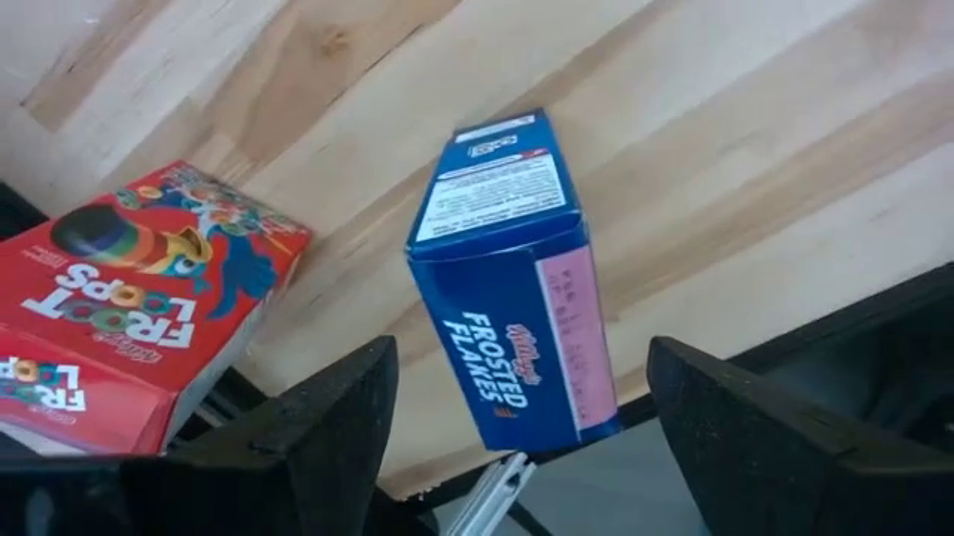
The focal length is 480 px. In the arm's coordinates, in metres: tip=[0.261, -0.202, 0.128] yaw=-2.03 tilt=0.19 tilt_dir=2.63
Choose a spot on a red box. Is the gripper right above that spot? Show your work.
Red box: pixel (136, 319)
Going straight down, the gripper lands at: (522, 323)
Gap right in the picture ≈ -0.122 m
Gap up in the picture ≈ -0.018 m
Picture right, in the arm's axes = (cos(yaw), sin(yaw)) = (cos(-2.03), sin(-2.03)) = (-0.443, -0.896)
Picture up, in the arm's axes = (-sin(yaw), cos(yaw)) = (0.896, -0.443)
Move = gap right × picture right + gap up × picture up = -0.122 × (-0.443, -0.896) + (-0.018) × (0.896, -0.443) = (0.038, 0.117) m
Target = tip + move = (0.261, -0.202) + (0.038, 0.117) = (0.299, -0.085) m
Length of the move = √(0.038² + 0.117²) = 0.123 m
Lined up (within 0.02 m)? 0.123 ≥ 0.02, so no
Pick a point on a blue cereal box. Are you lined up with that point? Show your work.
Blue cereal box: pixel (515, 283)
Going straight down, the gripper lands at: (522, 323)
Gap right in the picture ≈ -0.003 m
Gap up in the picture ≈ 0.012 m
Picture right, in the arm's axes = (cos(yaw), sin(yaw)) = (cos(-2.03), sin(-2.03)) = (-0.443, -0.896)
Picture up, in the arm's axes = (-sin(yaw), cos(yaw)) = (0.896, -0.443)
Move = gap right × picture right + gap up × picture up = -0.003 × (-0.443, -0.896) + 0.012 × (0.896, -0.443) = (0.012, -0.003) m
Target = tip + move = (0.261, -0.202) + (0.012, -0.003) = (0.273, -0.205) m
Length of the move = √(0.012² + (-0.003)²) = 0.012 m
Lined up (within 0.02 m)? 0.012 < 0.02, so yes
